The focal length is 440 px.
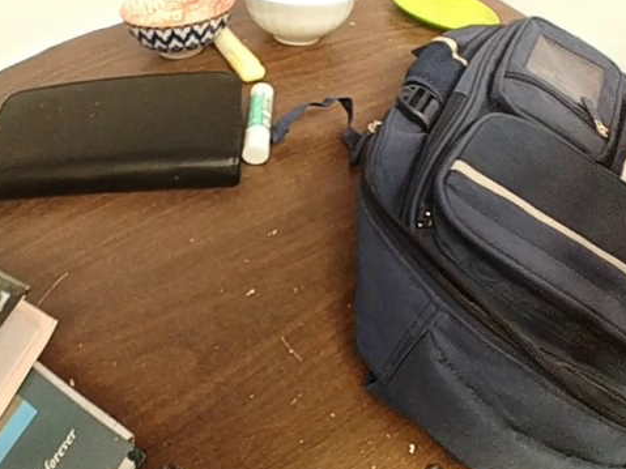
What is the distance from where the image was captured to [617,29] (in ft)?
1.75

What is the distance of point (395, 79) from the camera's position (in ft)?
1.39

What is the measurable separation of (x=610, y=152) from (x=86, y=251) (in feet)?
1.36

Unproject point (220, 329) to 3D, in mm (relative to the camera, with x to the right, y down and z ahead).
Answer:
(-54, 55, 248)

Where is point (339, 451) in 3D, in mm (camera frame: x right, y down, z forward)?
(15, 113, 211)

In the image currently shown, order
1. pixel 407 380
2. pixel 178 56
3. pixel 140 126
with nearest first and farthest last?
pixel 407 380
pixel 140 126
pixel 178 56

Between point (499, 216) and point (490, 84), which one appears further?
point (490, 84)

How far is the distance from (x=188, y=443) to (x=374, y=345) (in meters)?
0.11

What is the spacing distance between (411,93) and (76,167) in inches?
10.20

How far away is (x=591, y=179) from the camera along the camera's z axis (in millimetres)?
265

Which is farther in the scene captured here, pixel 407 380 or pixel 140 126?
pixel 140 126

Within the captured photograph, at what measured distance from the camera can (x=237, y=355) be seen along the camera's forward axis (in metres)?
0.24

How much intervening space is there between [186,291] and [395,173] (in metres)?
0.15

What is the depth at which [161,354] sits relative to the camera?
235mm

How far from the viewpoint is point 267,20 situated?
404mm

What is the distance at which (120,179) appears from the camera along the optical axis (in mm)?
290

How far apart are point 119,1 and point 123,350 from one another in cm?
45.7

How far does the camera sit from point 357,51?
0.45 metres

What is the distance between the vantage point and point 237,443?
0.21 m

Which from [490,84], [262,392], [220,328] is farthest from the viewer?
[490,84]

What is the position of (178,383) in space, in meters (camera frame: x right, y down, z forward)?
(-0.074, 0.082, 0.225)

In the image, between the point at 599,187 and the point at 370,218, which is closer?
the point at 370,218

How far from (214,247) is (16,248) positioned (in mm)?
150
